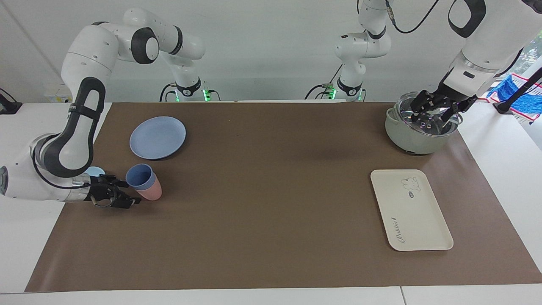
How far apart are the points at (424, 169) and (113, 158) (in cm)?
124.8
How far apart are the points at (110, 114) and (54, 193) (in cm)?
60.5
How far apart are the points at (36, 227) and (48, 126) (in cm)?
48.2
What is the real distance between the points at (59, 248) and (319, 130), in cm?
103.9
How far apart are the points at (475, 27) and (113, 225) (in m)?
1.136
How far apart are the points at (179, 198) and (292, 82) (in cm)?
131.0
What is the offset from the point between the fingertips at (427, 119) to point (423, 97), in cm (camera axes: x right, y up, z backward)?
-6.3, 4.5, 8.4
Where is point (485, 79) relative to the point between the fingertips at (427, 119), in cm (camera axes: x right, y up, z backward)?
-0.1, 6.0, 19.9
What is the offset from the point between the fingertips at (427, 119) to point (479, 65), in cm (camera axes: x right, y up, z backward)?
-1.3, 8.6, 20.1
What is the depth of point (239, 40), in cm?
165.2
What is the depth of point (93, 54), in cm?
69.0
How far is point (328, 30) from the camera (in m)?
1.621
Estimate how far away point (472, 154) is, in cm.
109.7
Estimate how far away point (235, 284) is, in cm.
78.8
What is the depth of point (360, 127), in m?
1.164
